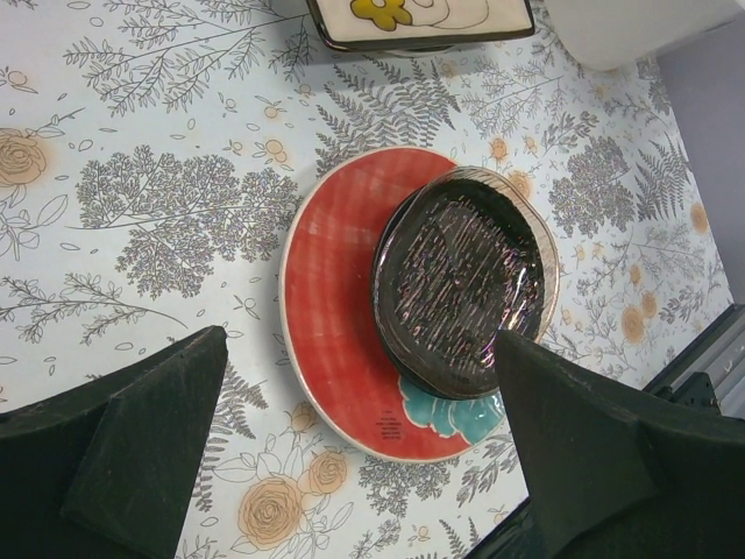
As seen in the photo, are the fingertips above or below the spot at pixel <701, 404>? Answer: Above
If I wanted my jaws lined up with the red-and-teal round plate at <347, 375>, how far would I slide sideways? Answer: Left 0.009 m
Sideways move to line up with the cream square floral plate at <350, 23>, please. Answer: Left 0.008 m
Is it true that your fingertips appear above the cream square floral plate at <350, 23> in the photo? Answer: No
